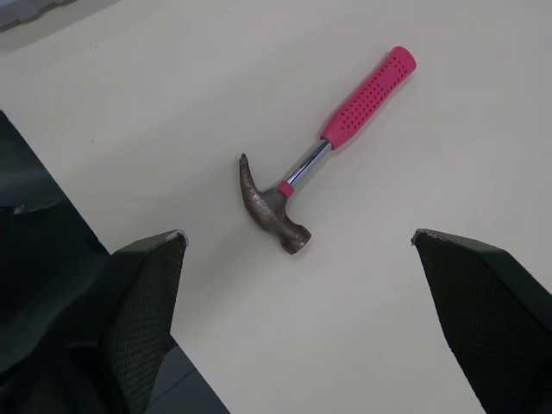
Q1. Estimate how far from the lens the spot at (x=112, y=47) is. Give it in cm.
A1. approx. 21.1 centimeters

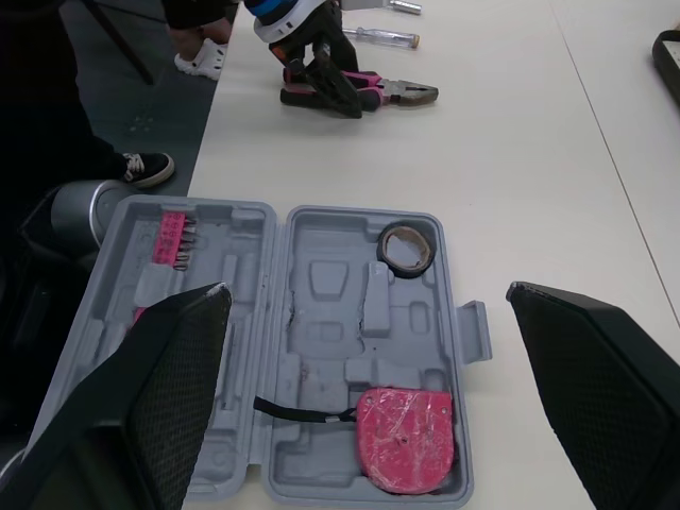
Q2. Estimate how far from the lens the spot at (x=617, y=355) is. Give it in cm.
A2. approx. 6.4 centimeters

